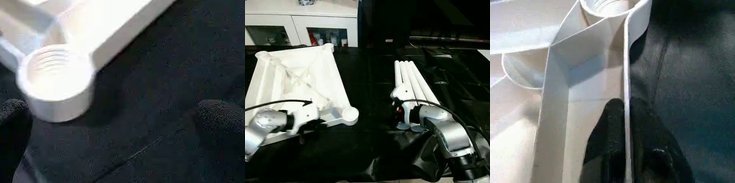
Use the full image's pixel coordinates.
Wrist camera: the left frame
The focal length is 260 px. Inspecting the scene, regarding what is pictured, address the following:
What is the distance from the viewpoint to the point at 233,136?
0.078 metres

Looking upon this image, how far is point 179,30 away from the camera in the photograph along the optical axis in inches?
13.35

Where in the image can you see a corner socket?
(56, 81)

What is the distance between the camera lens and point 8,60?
266 mm

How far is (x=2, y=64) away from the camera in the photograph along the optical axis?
0.898ft
